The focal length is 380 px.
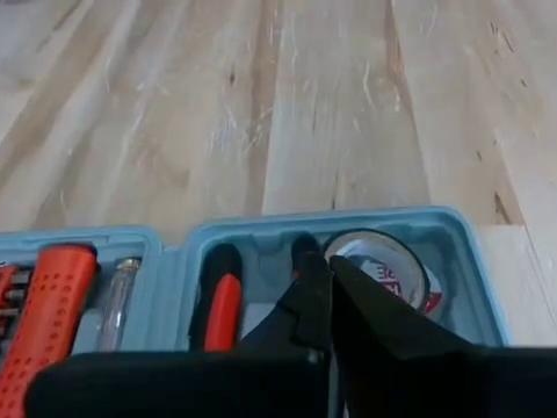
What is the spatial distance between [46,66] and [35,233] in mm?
173

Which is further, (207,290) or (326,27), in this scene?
(326,27)

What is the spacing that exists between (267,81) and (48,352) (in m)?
0.194

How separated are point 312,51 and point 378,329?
245mm

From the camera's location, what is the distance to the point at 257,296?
0.160 meters

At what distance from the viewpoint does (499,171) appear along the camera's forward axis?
0.639 feet

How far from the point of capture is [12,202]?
0.712ft

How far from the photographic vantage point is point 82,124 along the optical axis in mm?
249

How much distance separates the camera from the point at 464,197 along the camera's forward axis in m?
0.188

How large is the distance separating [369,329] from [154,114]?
0.221 m

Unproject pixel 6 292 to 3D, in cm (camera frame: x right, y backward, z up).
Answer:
(-11.6, -16.6, -3.5)

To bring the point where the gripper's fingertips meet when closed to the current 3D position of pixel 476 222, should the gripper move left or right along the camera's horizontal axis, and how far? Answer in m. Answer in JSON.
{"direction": "right", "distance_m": 0.081}

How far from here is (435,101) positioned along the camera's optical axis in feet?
0.752

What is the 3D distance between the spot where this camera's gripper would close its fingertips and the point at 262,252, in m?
0.067

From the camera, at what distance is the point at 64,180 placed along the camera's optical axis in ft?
0.729

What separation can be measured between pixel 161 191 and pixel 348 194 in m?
0.101

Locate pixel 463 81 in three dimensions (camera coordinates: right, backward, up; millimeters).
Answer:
(119, -237, 82)

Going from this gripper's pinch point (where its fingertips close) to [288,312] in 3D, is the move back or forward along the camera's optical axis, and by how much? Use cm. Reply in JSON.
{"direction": "back", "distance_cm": 3.8}

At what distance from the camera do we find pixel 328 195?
0.648 ft

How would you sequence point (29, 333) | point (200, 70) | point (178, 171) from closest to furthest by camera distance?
point (29, 333) < point (178, 171) < point (200, 70)

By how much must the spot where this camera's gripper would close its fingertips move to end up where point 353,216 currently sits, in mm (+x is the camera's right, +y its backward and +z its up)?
(18, -59, 15)

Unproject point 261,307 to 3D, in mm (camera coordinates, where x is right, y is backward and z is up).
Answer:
(-7, -156, -40)

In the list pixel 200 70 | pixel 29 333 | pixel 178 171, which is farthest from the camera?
pixel 200 70

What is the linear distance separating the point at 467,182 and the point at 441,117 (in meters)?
0.050

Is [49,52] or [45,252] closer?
[45,252]

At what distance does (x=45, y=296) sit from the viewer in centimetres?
15.9

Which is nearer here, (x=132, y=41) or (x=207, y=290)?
(x=207, y=290)
